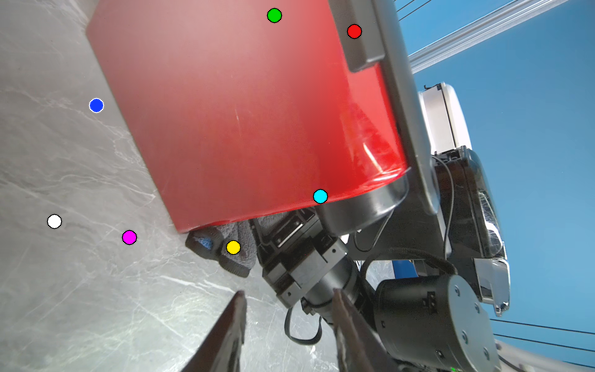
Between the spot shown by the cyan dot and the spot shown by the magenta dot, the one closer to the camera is the spot shown by the cyan dot.
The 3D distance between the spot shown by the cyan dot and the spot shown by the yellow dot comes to 0.104 m.
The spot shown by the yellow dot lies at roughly 0.176 m from the camera.
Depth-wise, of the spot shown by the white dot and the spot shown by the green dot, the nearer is the spot shown by the green dot.
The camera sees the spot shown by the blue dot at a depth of 0.169 m.
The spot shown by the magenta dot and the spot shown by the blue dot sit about 0.105 m from each other.
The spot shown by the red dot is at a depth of 0.085 m.
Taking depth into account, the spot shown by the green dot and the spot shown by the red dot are 0.036 m apart.
